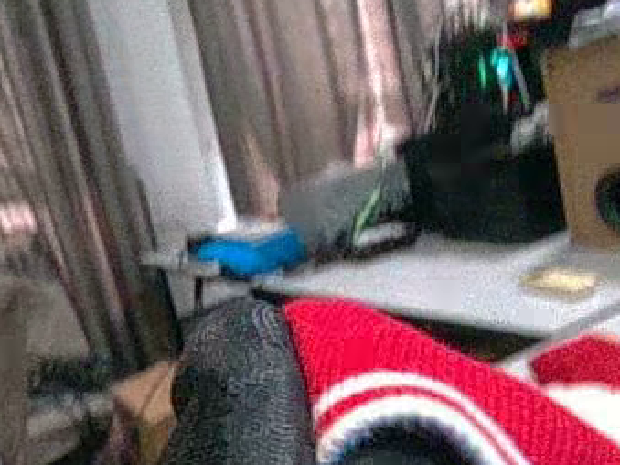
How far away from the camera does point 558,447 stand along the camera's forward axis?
0.083 meters

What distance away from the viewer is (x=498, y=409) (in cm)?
8.2

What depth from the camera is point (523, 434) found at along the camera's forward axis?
0.082 metres

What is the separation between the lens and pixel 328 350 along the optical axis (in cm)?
8.0

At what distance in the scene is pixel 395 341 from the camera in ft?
0.271

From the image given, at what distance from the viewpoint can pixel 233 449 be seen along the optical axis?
0.062m

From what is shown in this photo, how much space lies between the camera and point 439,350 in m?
0.085

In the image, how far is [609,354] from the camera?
2.613 ft

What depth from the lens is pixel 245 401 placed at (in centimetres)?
6.8
